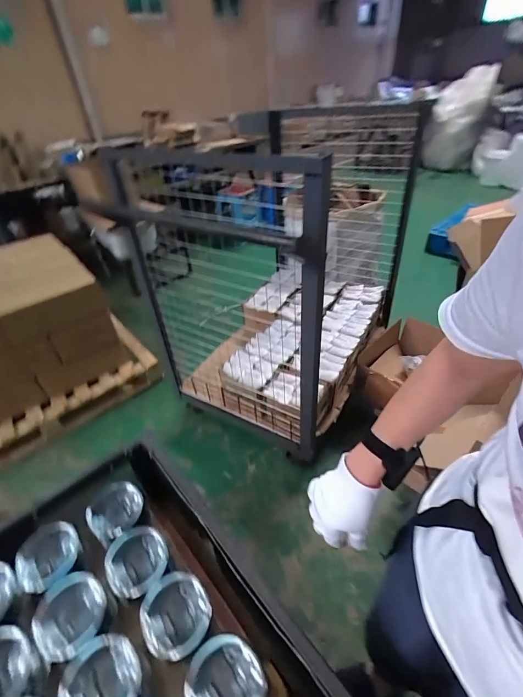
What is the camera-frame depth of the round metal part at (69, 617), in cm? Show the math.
Edge pixels: (101, 584), (37, 648)
Real size across the line of sight ≈ 16.2 cm
Apparent size = √((101 - 37)² + (648 - 584)²) = 91 px
Focal length ≈ 340 px
Distance = focal length · real size / apparent size = 340 · 16.2 / 91 = 60.5 cm
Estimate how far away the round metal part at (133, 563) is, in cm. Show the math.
Edge pixels: (136, 527), (136, 599)
Real size across the line of sight ≈ 14.1 cm
Apparent size = 599 - 527 = 72 px
Distance = focal length · real size / apparent size = 340 · 14.1 / 72 = 66.6 cm
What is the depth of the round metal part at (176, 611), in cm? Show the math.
Edge pixels: (176, 571), (175, 662)
Real size across the line of sight ≈ 16.2 cm
Apparent size = √((176 - 175)² + (662 - 571)²) = 91 px
Distance = focal length · real size / apparent size = 340 · 16.2 / 91 = 60.5 cm
